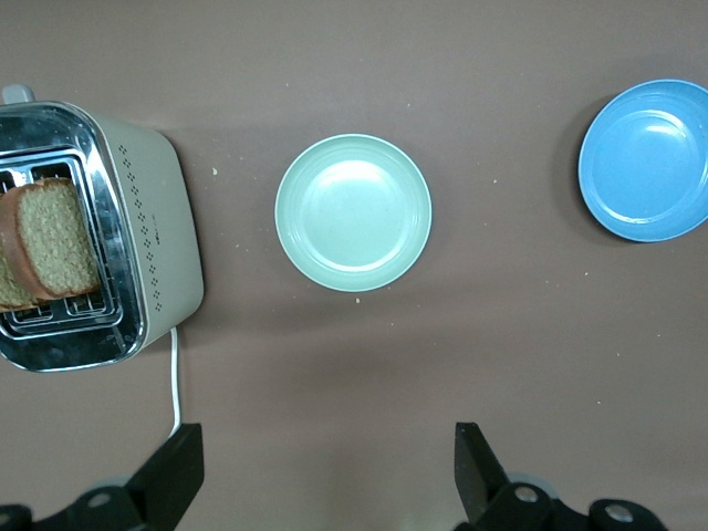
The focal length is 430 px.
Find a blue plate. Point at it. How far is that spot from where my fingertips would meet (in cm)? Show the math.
Where the fingertips would meet: pixel (331, 432), depth ~ 16.4 cm
Blue plate: pixel (643, 168), depth ~ 54.2 cm
Ahead = object depth - fingertip depth = 54.2 - 16.4 = 37.8 cm
Right of the fingertips ~ 37.5 cm
Down from the fingertips ~ -19.2 cm
Distance = sqrt(ahead**2 + right**2 + down**2) = sqrt(37.8**2 + 37.5**2 + (-19.2)**2) = 56.6 cm
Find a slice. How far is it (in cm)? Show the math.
Location: (42, 231)
Opposite edges: (30, 185), (60, 298)
Size in the image = sqrt((60 - 30)**2 + (298 - 185)**2) = 117 px
Real size ~ 10.0 cm
Depth = focal length * real size / size in the image = 430 * 10.0 / 117 = 36.8 cm
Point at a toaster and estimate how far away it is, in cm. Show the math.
Location: (122, 165)
Opposite edges: (101, 115), (101, 365)
Size in the image = 365 - 115 = 250 px
Real size ~ 23.9 cm
Depth = focal length * real size / size in the image = 430 * 23.9 / 250 = 41.1 cm
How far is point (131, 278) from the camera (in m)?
0.403
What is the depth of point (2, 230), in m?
0.345
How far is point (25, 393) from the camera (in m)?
0.611
